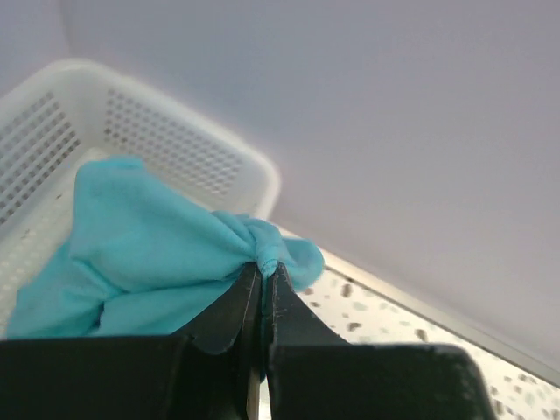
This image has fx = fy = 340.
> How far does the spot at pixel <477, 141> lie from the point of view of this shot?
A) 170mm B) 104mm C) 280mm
C)
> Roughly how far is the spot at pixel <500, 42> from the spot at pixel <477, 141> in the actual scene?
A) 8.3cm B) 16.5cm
A)
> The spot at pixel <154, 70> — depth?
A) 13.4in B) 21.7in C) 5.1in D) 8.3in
A)
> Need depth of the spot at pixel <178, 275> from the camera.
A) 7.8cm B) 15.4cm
B)
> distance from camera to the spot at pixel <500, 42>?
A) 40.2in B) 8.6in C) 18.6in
B)
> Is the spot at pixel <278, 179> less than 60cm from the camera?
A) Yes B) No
A)
